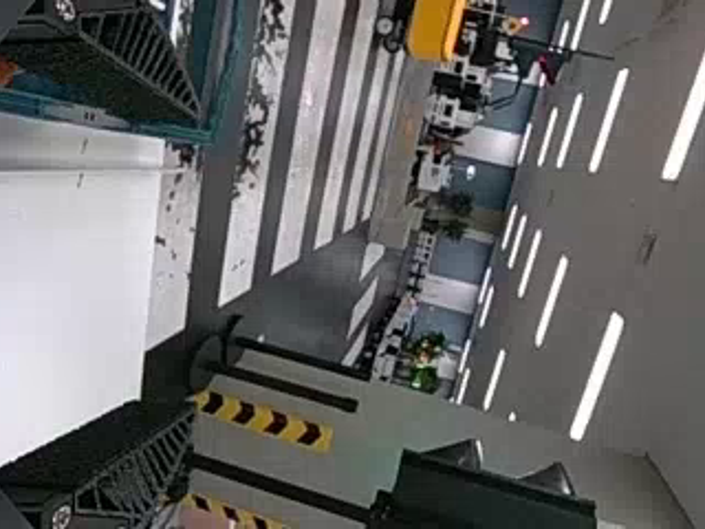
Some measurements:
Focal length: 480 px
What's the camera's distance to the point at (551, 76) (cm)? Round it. 585 centimetres
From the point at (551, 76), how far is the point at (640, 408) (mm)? 4337 millimetres
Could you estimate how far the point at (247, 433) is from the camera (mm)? 2684 millimetres
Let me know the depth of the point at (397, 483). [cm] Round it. 175 centimetres
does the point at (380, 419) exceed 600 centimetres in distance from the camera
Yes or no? No
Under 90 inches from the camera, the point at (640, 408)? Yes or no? No
